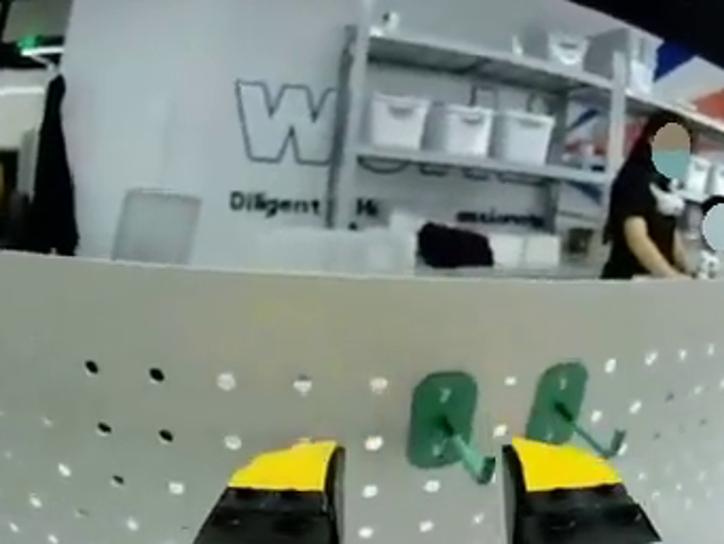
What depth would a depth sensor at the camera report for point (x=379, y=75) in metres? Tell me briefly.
Maybe 2.43 m.
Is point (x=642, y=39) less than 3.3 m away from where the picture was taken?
Yes
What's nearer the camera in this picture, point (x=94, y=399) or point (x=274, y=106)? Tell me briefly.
Pretty sure it's point (x=94, y=399).
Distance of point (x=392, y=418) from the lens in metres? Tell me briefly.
About 0.16 m from the camera.
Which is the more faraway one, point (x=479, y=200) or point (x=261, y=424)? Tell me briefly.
Point (x=479, y=200), it's more distant.
